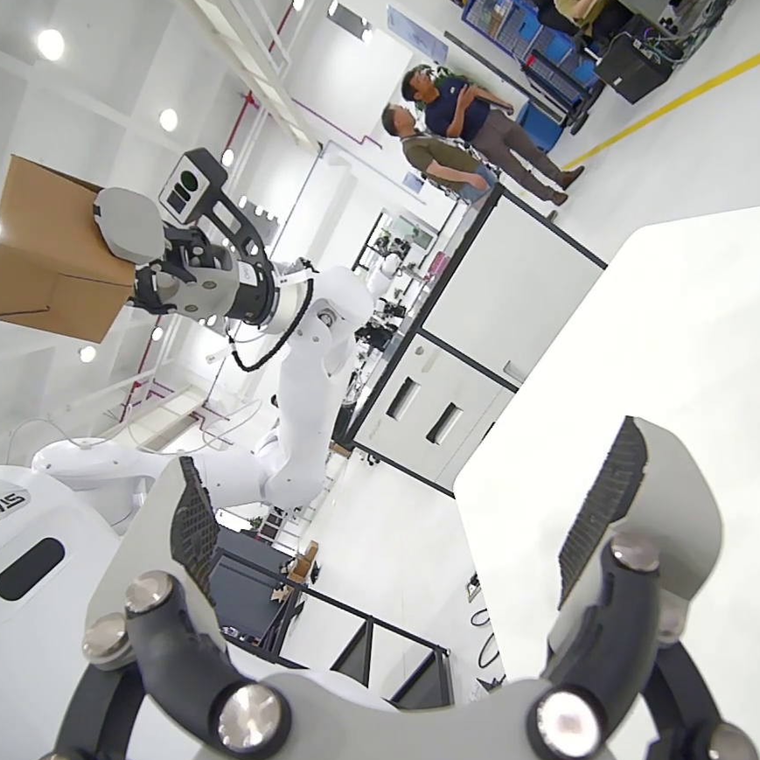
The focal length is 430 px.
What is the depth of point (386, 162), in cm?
535.5
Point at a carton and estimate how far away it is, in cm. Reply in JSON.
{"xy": [46, 251], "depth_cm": 26.5}
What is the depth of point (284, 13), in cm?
447.3
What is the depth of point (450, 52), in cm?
400.3
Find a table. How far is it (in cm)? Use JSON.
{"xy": [750, 357], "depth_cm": 39.1}
